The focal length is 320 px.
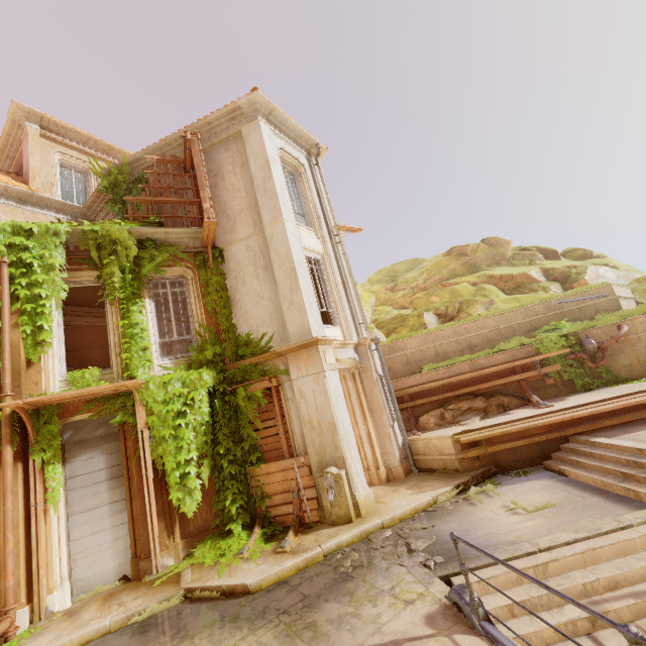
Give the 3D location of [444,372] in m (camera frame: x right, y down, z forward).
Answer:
(4.63, 1.90, 12.30)

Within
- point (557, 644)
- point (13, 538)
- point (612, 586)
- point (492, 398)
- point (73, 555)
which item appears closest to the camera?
point (557, 644)

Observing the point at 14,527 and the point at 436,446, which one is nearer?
the point at 14,527

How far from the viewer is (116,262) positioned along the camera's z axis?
924 cm

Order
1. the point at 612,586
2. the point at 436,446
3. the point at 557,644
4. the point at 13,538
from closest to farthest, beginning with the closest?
the point at 557,644 → the point at 612,586 → the point at 13,538 → the point at 436,446

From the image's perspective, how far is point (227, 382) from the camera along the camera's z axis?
938 cm

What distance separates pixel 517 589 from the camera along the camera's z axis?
4.73 metres

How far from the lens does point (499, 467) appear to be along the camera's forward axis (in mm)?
8906

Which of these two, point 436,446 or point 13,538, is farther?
point 436,446

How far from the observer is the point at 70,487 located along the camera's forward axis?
25.3 feet

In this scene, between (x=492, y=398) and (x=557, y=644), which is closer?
(x=557, y=644)

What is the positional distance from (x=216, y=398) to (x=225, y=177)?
7362 millimetres

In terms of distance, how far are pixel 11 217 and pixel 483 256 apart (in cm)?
2699

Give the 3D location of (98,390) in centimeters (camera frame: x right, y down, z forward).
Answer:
(-519, 155, 746)

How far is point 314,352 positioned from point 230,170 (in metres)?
7.05

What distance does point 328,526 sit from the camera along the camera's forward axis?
7.73 m

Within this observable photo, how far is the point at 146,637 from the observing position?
5.43 m

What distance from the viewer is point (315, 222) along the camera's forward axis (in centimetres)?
1205

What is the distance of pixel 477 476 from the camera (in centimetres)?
850

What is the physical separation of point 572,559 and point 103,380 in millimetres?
10562

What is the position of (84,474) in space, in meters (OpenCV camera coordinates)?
(-5.82, 3.70, 7.88)

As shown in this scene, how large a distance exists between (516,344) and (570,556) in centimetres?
839

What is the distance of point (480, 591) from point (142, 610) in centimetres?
606
